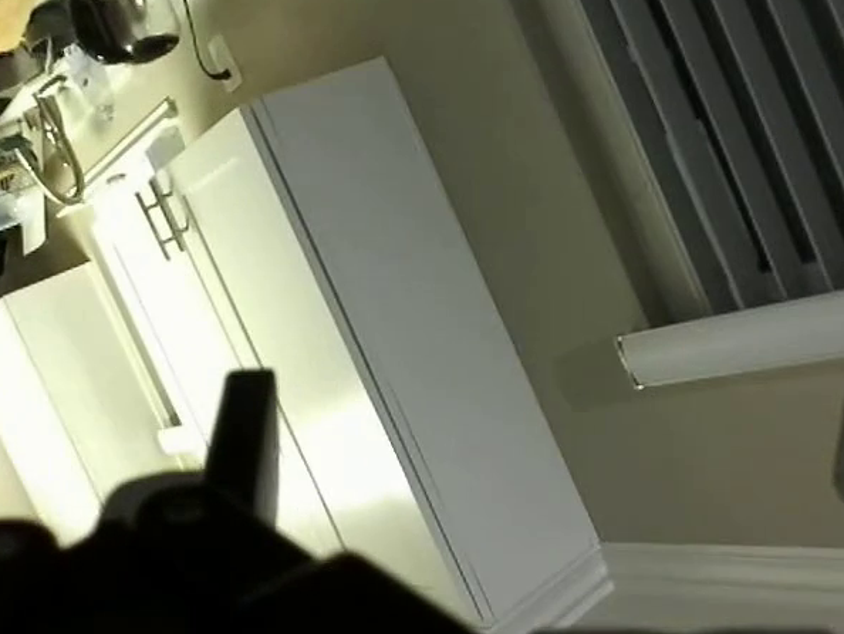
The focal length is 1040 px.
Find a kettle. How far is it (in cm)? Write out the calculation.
Position in the image: (122, 13)
Endpoints: (69, 5), (171, 1)
Apparent size = √((171 − 69)² + (5 − 1)²) = 102 px
Real size ≈ 23.3 cm
Distance = focal length × real size ÷ apparent size = 1040 × 23.3 ÷ 102 = 237.6 cm
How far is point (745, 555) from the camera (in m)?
1.730
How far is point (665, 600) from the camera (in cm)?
180.8
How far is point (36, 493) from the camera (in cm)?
404.4
